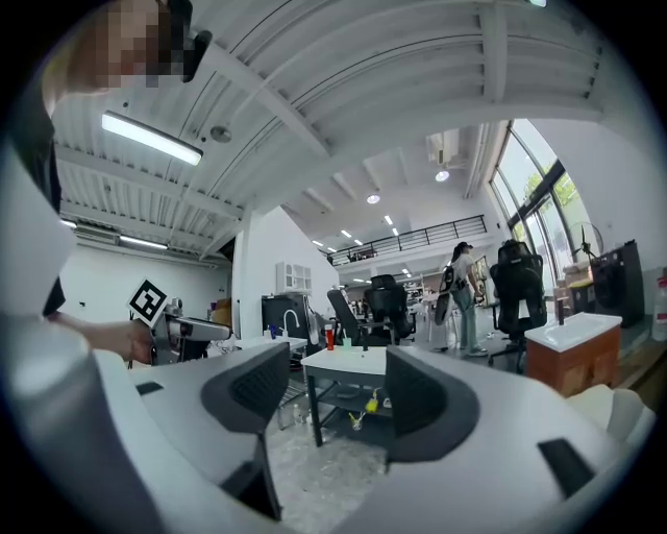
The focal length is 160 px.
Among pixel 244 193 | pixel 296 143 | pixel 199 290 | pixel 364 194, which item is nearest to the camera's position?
pixel 296 143

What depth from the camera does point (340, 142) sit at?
1481 mm

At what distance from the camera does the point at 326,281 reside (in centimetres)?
504.5

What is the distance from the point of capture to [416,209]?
6.485 metres

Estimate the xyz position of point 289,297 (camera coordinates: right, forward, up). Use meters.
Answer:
(-0.614, 1.993, -0.393)

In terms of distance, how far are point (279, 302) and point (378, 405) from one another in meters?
1.644

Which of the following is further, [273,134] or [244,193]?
[244,193]

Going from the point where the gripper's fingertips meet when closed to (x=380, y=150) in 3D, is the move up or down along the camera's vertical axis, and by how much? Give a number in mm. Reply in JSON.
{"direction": "up", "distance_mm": 1271}

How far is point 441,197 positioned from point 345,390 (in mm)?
7871

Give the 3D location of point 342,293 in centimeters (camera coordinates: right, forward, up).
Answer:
(5.3, 129.3, -21.5)

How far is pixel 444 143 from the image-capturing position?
11.747ft

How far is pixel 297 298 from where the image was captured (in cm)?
208.7

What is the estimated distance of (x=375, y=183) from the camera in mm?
6398

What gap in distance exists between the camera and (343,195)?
723.4 centimetres

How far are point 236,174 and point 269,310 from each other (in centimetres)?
193.5

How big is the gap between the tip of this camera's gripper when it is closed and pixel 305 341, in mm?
1622

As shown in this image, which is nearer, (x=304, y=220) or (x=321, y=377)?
(x=321, y=377)

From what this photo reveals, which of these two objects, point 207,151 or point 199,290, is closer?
point 207,151

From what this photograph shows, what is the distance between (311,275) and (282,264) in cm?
100.3

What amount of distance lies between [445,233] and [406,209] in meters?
2.058

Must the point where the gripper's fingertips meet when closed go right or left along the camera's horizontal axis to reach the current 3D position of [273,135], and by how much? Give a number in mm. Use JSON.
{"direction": "left", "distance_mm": 656}

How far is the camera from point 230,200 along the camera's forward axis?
221.2 cm

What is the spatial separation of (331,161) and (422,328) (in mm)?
3823

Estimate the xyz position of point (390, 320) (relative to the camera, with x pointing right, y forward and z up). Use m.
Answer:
(0.659, 1.797, -0.642)

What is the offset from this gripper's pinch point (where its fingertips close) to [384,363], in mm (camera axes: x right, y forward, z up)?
(286, 705, -504)

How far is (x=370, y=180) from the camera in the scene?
21.101ft

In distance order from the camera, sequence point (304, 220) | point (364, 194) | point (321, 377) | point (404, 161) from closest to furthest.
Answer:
point (321, 377) < point (404, 161) < point (364, 194) < point (304, 220)
